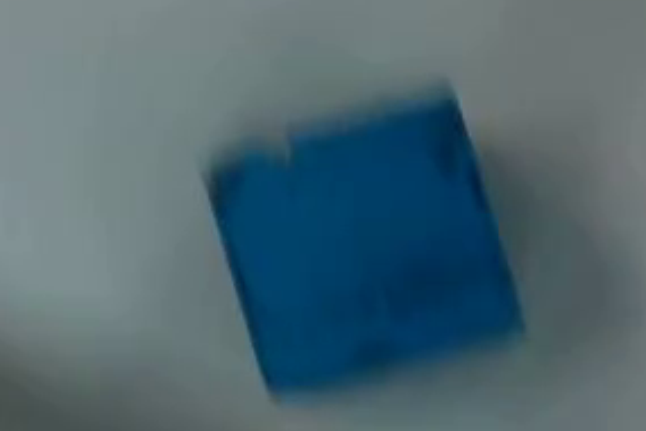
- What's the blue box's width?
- 0.049m
